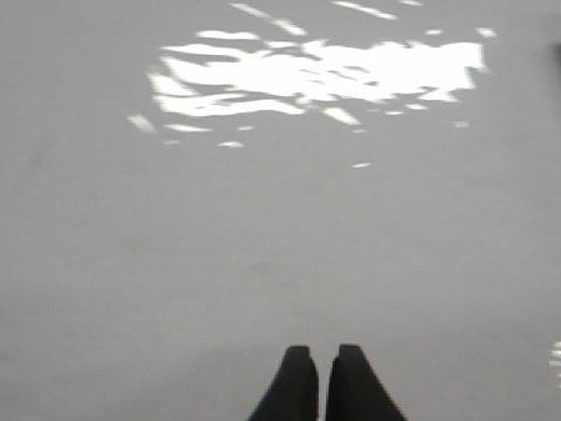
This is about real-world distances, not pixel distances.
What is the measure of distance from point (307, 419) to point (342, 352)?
24mm

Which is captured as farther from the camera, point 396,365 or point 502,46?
point 502,46

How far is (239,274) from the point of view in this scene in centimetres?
17.2

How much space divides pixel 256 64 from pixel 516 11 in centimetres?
9.8

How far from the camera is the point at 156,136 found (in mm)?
180

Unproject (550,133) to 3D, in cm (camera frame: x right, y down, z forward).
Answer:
(9.1, -2.6, 20.3)

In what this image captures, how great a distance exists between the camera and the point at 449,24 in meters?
0.21

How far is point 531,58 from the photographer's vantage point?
0.693 ft

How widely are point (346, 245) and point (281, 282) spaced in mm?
23

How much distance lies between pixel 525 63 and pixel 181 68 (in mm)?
117

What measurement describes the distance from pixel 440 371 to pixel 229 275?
0.07 metres

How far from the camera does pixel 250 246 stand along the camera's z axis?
0.575 ft

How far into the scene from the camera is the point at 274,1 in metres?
0.20

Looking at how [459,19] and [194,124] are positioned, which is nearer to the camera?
[194,124]

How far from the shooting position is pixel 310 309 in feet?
0.57

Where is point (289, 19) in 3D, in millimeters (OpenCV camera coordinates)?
(3, -61, 199)

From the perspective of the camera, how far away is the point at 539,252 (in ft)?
0.62

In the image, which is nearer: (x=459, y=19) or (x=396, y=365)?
(x=396, y=365)

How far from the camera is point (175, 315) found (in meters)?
0.17

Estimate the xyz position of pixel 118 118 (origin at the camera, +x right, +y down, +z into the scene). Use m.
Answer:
(-0.046, -0.026, 0.179)

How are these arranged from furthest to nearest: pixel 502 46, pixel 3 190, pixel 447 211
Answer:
pixel 502 46 → pixel 447 211 → pixel 3 190

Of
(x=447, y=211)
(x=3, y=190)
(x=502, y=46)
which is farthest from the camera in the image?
(x=502, y=46)

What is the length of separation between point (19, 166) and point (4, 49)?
3.5 cm
